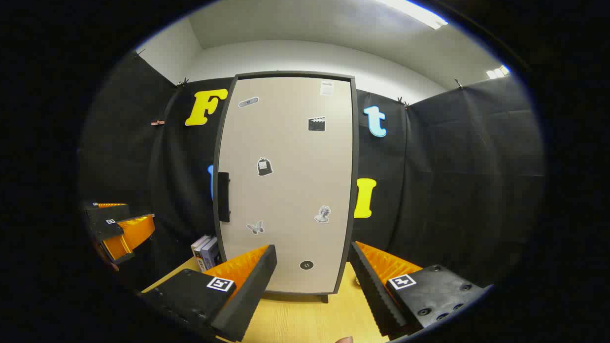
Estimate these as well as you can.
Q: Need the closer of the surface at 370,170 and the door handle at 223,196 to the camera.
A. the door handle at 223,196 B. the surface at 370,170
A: A. the door handle at 223,196
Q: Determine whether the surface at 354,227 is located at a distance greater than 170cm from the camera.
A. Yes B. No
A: B. No
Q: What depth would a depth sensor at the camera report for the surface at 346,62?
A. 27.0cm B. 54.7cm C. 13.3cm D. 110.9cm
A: D. 110.9cm
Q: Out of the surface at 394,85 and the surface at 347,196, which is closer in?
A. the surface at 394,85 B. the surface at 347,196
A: B. the surface at 347,196
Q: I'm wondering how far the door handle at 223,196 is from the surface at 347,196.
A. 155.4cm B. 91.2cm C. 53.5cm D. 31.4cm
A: D. 31.4cm
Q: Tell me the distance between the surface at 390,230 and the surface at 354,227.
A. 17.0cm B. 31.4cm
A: B. 31.4cm
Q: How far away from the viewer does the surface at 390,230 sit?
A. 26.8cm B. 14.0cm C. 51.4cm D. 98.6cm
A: D. 98.6cm
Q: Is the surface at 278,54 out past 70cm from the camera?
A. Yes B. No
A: A. Yes
